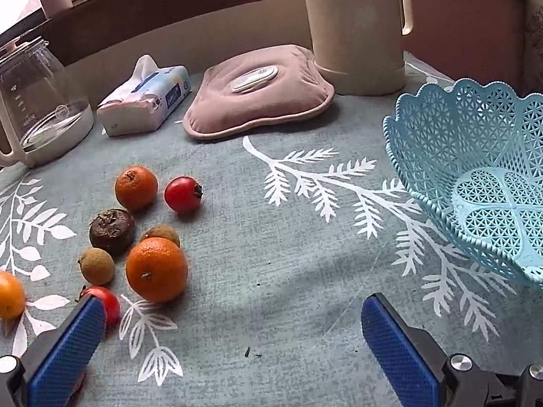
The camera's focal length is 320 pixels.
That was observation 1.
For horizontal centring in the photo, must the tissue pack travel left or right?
Right.
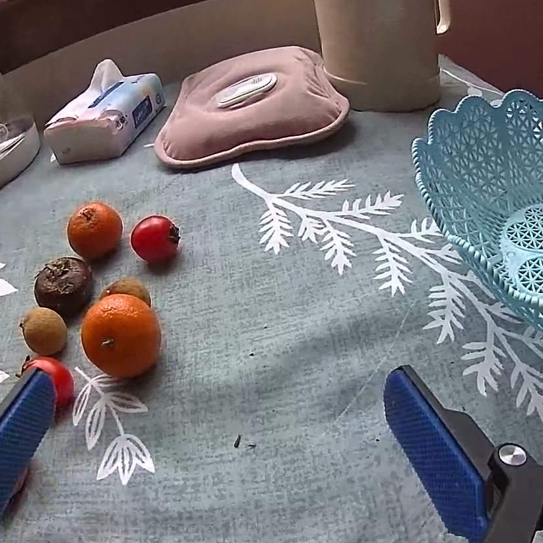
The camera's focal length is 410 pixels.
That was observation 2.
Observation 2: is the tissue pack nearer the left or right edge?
Left.
